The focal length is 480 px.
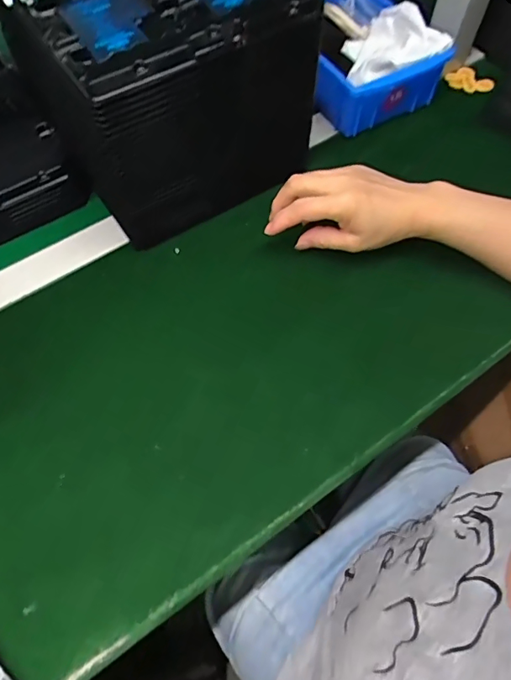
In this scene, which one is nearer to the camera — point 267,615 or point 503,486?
point 503,486

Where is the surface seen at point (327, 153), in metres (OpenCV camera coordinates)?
(0.082, -0.213, 0.553)

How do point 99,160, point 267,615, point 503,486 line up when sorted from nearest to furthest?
1. point 503,486
2. point 267,615
3. point 99,160

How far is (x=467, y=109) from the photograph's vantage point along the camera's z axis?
55.4cm

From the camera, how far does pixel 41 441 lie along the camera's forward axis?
417 millimetres

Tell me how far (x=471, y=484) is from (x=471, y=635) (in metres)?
0.12

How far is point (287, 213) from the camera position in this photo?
1.400 ft

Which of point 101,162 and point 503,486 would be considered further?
point 101,162

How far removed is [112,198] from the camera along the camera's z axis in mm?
642

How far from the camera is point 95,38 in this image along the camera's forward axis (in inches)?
14.60

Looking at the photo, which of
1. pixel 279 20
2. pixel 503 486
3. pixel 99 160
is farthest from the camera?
pixel 99 160

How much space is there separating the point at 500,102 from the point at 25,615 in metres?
0.65

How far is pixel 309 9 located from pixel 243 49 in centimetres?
7.6

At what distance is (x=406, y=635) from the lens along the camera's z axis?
271mm

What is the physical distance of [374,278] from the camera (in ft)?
1.54

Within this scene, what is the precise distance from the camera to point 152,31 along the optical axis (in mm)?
383

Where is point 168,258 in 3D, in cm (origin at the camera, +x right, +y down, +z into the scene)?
(-8.6, -8.0, 48.1)

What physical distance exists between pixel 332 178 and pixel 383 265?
0.312ft

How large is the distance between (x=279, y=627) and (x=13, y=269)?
1.532ft

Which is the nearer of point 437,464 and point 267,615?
point 267,615

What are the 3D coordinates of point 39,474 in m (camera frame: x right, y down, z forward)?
(-0.177, 0.111, 0.399)

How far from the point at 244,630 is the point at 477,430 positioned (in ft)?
1.38

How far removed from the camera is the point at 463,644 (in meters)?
0.24
